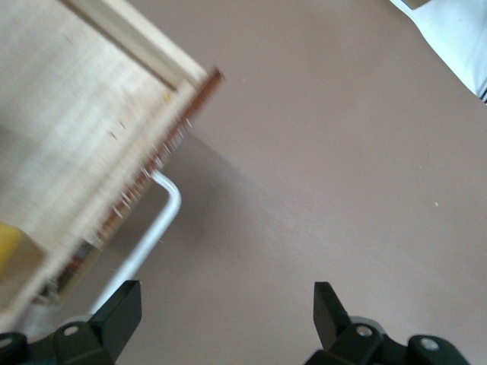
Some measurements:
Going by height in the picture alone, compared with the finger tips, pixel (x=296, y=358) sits lower.
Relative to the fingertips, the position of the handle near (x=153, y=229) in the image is higher.
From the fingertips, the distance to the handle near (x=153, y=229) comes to 22.6 centimeters.
